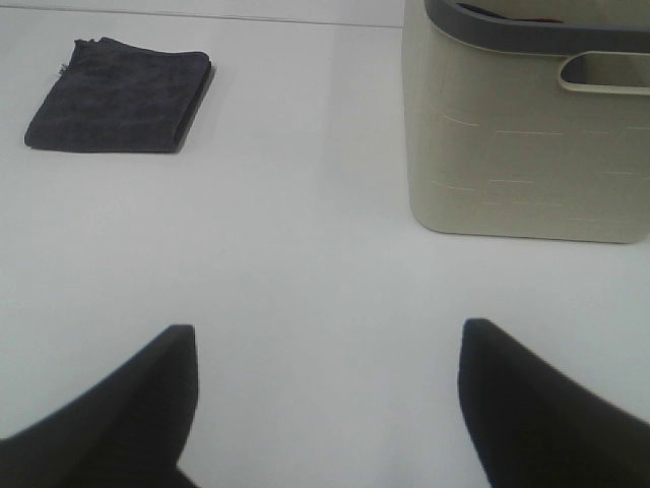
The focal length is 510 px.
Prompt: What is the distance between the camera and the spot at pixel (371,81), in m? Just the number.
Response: 0.617

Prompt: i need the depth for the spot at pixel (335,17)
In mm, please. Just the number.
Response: 711

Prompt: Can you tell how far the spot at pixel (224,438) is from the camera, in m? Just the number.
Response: 0.347

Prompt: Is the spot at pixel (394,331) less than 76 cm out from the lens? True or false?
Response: true

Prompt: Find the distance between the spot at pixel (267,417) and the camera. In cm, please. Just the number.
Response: 35.6

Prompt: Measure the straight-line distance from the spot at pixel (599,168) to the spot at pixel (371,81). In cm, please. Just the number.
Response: 30.5

